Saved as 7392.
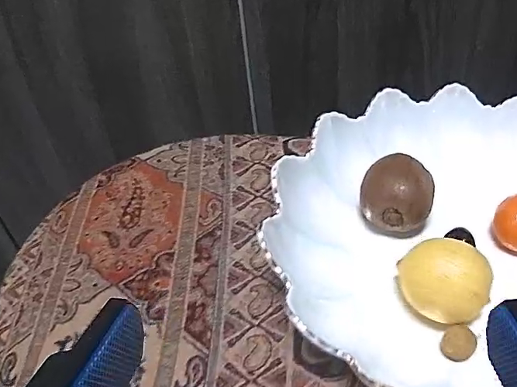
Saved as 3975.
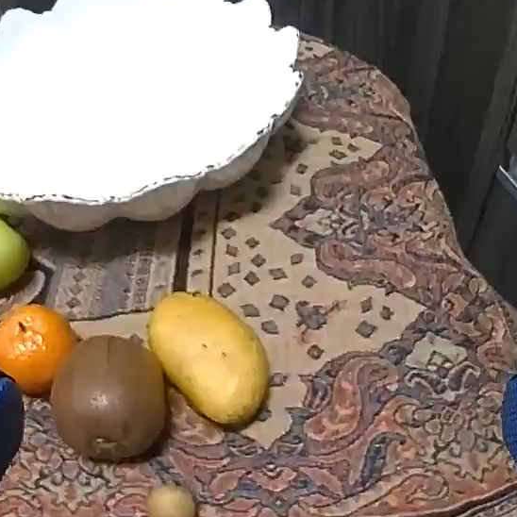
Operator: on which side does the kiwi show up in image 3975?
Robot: left
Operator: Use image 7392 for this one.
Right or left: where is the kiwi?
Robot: right
